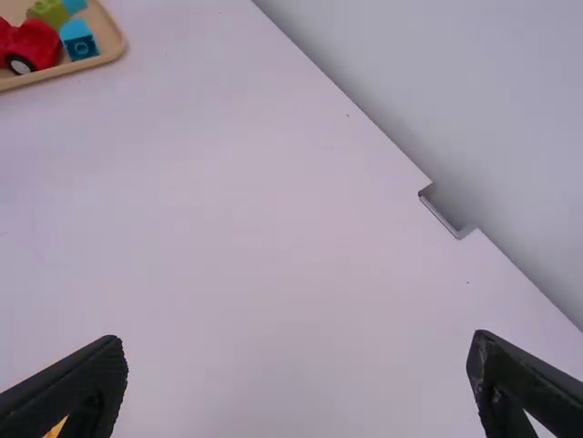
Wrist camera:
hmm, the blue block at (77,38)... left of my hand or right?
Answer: Left
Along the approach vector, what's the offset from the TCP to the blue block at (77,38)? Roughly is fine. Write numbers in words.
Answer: Thirty-five centimetres
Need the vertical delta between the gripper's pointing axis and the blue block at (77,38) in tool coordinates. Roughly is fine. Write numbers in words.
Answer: Up eight centimetres
